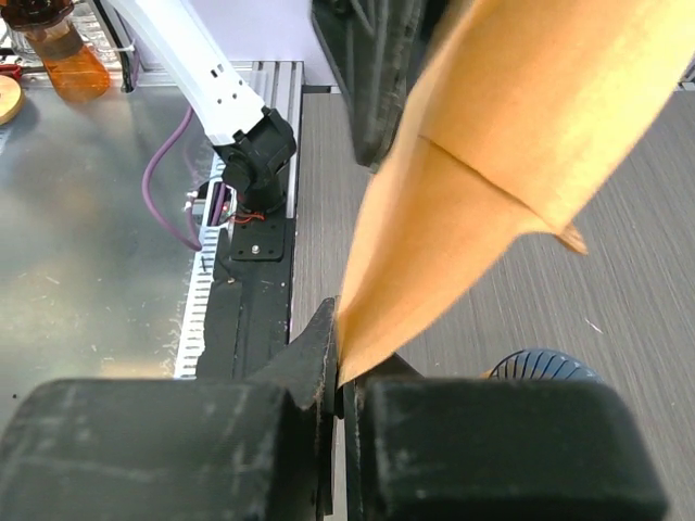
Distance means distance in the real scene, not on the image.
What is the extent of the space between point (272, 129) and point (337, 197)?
155 mm

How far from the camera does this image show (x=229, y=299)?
53.4cm

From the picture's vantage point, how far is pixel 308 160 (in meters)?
0.650

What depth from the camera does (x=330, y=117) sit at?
2.282ft

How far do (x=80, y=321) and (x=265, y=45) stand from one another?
0.534 m

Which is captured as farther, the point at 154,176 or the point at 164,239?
the point at 154,176

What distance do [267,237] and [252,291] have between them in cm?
7.9

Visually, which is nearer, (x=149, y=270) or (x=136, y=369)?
(x=136, y=369)

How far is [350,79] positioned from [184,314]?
44.6 cm

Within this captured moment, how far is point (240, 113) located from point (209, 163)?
0.679 feet

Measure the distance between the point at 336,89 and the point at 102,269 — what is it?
0.477 meters

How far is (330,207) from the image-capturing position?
60.6 centimetres

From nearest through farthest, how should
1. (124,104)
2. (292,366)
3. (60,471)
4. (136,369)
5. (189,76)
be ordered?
(60,471) → (292,366) → (189,76) → (136,369) → (124,104)

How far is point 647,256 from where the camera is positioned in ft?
1.856

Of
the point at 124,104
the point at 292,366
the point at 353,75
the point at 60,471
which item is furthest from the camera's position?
the point at 124,104

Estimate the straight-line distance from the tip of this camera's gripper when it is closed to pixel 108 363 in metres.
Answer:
0.456

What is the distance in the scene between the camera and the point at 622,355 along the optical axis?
500 mm

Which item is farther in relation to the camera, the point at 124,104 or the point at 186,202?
the point at 124,104

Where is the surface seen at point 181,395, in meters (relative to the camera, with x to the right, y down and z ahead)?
(-0.013, 0.011, 0.034)

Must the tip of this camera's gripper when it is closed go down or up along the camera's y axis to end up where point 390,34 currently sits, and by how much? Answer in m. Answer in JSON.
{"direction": "up", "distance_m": 0.084}

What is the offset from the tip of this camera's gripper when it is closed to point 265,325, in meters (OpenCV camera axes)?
(-0.099, 0.061, 0.369)

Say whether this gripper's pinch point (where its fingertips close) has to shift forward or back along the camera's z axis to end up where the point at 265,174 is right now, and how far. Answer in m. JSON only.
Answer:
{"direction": "forward", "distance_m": 0.347}

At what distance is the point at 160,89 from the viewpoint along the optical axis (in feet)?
2.385

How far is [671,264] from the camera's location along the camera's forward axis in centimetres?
56.0

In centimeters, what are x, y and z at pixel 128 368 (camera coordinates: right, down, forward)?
(-25.7, 12.6, 49.2)

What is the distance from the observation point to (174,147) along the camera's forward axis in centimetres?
66.3

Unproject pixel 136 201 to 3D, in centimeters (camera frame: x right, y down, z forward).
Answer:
(-30.7, -8.5, 60.9)
